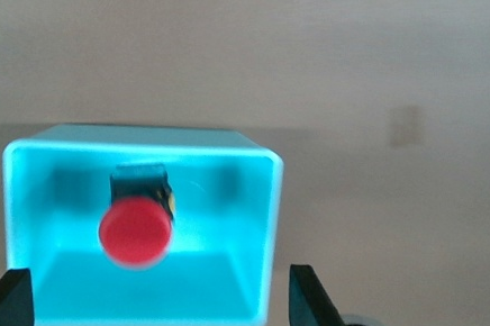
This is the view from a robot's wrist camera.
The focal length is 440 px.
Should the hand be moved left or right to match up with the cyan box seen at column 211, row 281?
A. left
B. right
B
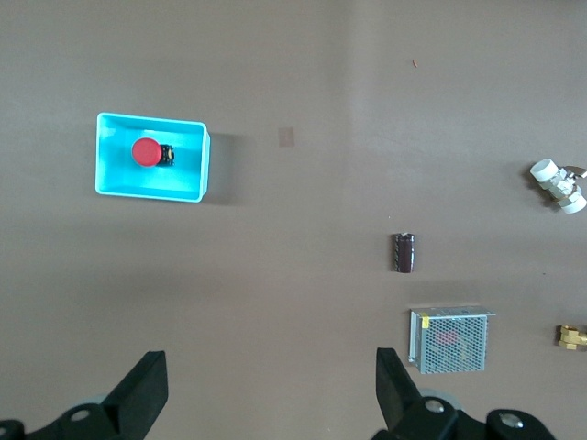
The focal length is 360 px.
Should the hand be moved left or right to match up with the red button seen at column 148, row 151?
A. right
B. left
B
